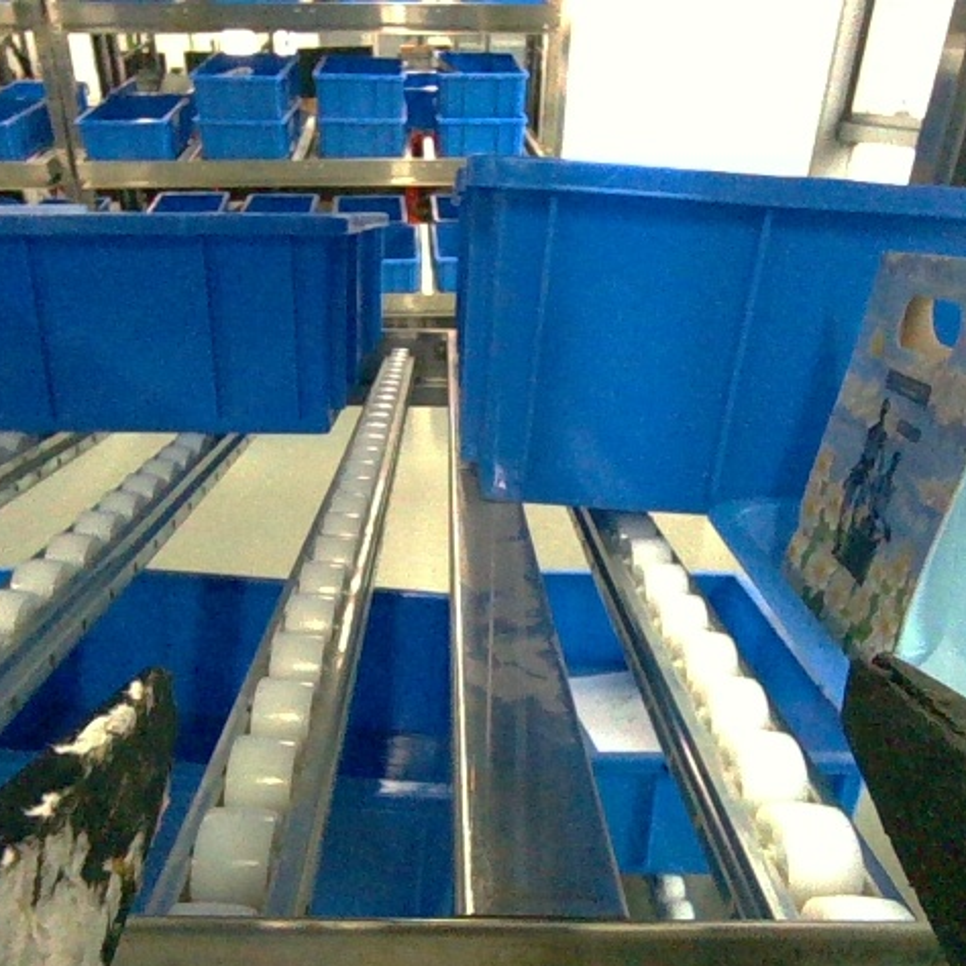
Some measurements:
Exercise: find the lateral displacement from the fingertips to the conveyor at (316, 612). Answer in cm.
Answer:
6.8 centimeters left
Estimate the left/right move needed to align the gripper with the gift bag at (928, 477). Answer in cm.
Answer:
15.6 centimeters right
if the hand moves 7 centimeters straight ahead, does it still fall short of the gift bag at (928, 477)
Reply YES or NO.
Answer:
YES
